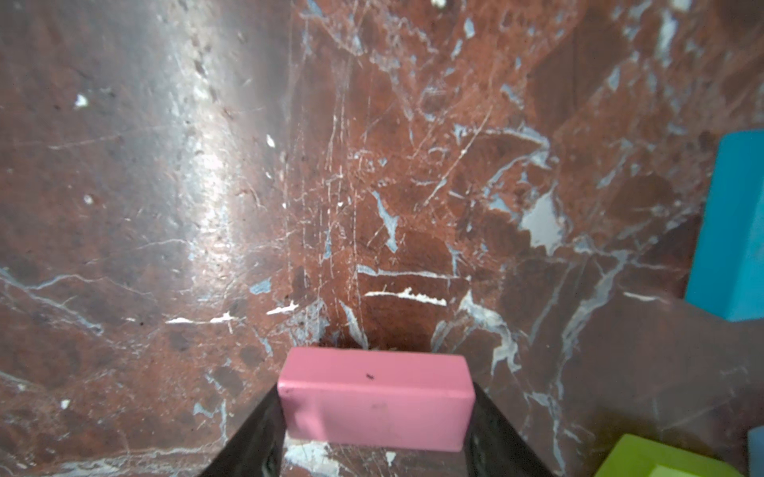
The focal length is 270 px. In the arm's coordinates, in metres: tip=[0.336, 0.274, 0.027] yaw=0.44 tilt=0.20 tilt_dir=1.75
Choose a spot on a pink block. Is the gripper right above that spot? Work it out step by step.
Pink block: pixel (376, 398)
Spot straight below the gripper: (375, 392)
Gap right in the picture ~ 0.000 m
Gap up in the picture ~ 0.010 m, after correcting for the viewing angle (in raw pixels, the point is below the landing spot)
Picture right, in the arm's axes = (cos(yaw), sin(yaw)) = (cos(0.44), sin(0.44)) = (0.905, 0.426)
Picture up, in the arm's axes = (-sin(yaw), cos(yaw)) = (-0.426, 0.905)
Move = gap right * picture right + gap up * picture up = 0.000 * (0.905, 0.426) + 0.010 * (-0.426, 0.905) = (-0.004, 0.009) m
New position = tip + move = (0.336, 0.274) + (-0.004, 0.009) = (0.332, 0.283) m
Length of the move = sqrt((-0.004)**2 + 0.009**2) = 0.010 m
Lined up (within 0.02 m)? 0.010 < 0.02, so yes
